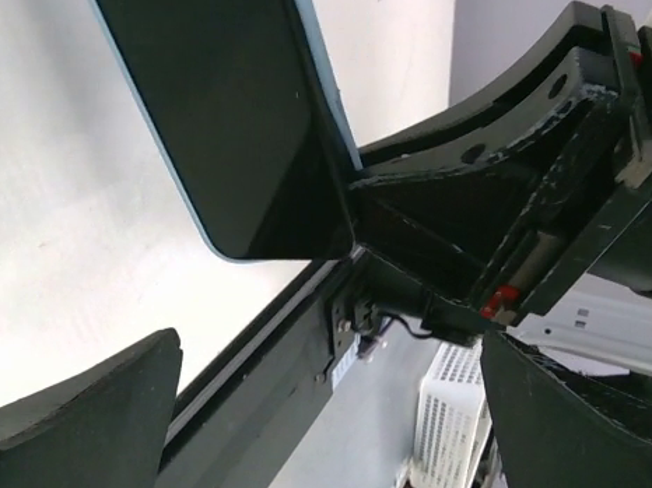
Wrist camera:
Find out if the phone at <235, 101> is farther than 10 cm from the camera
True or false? True.
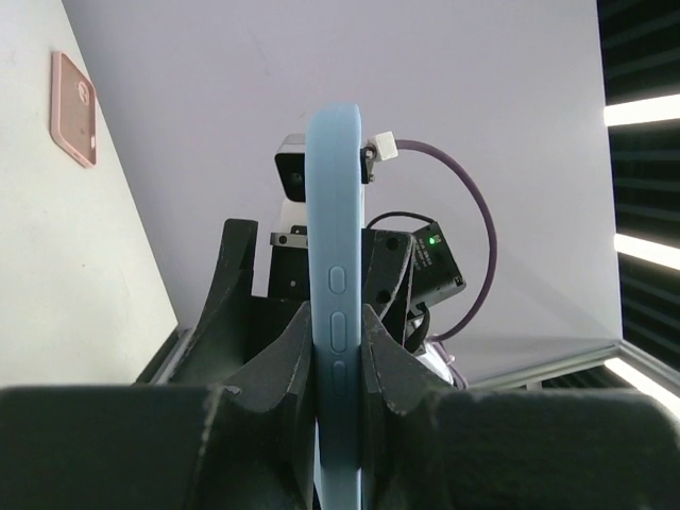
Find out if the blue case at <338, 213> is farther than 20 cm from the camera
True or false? False.
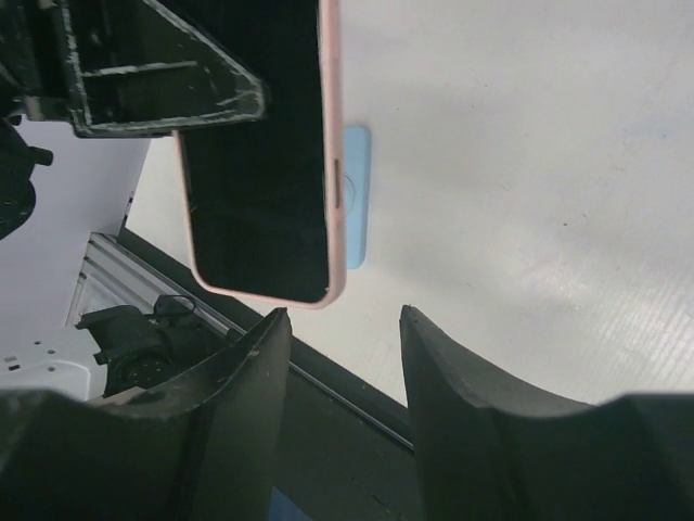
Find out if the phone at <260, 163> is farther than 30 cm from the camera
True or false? False.
